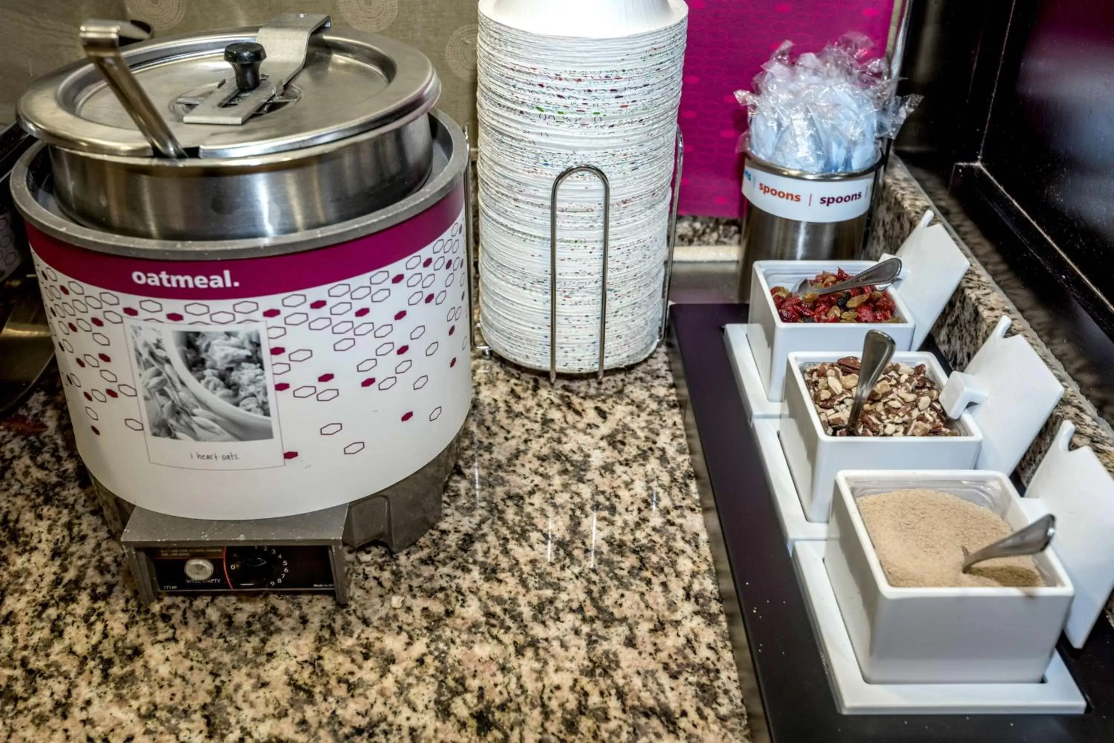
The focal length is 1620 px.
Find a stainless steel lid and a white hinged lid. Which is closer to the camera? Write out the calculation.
Stainless steel lid: pixel (230, 90), depth: about 114.3 cm
White hinged lid: pixel (1004, 397), depth: about 126.9 cm
Depths: 114.3 < 126.9
Closer to the camera: stainless steel lid
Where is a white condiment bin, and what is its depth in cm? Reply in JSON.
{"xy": [966, 398], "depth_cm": 127.3}
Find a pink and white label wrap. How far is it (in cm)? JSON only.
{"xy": [300, 359], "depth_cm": 112.4}
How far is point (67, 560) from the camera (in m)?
1.29
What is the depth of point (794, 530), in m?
1.26
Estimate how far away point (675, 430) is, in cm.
144.9
